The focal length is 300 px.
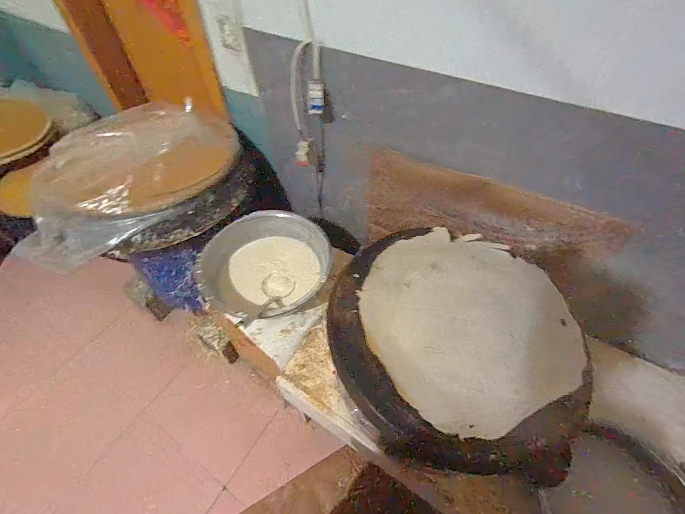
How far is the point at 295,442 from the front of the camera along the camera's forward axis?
1360 millimetres

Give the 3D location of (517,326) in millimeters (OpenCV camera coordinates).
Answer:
(383, 153, 667)

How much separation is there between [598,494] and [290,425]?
1.102m

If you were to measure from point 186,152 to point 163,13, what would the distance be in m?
0.759

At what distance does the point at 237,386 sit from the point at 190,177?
37.07 inches

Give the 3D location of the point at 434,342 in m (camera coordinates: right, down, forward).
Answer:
(0.198, 0.184, 0.656)

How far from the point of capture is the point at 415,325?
66.4cm

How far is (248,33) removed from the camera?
0.906 meters

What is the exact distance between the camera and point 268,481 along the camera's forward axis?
4.177 ft

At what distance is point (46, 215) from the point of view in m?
0.990

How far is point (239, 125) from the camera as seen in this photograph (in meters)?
1.208

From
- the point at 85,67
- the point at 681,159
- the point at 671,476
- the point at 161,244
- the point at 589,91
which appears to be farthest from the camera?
the point at 85,67

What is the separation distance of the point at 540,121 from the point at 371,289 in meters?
0.527

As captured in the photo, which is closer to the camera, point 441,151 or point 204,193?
point 441,151

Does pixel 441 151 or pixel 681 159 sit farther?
pixel 441 151

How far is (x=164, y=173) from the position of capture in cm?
96.1

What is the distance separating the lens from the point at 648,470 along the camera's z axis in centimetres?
68.0

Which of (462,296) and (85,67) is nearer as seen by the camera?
(462,296)

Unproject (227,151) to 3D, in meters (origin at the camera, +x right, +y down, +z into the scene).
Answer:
(-0.414, -0.380, 1.098)

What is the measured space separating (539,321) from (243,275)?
0.867 metres

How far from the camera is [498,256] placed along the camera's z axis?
0.761 m

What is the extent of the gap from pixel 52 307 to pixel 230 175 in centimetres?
72.4

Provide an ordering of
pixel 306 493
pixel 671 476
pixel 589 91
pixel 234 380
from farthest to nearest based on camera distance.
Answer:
pixel 234 380 → pixel 306 493 → pixel 671 476 → pixel 589 91
